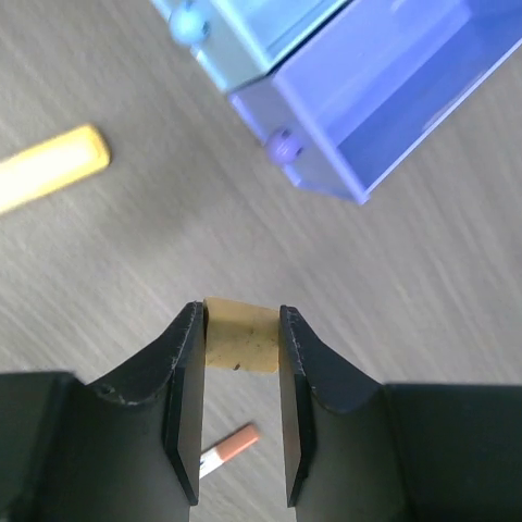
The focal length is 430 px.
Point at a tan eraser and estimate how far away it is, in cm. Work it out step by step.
Pixel: (243, 331)
Edges: (240, 369), (242, 303)
Apparent size = √((242 − 240)² + (369 − 303)²) = 66 px
Real size ≈ 2.4 cm
Distance = focal length × real size / apparent size = 430 × 2.4 / 66 = 15.6 cm
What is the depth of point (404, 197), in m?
0.30
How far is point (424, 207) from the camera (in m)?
0.31
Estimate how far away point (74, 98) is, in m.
0.23
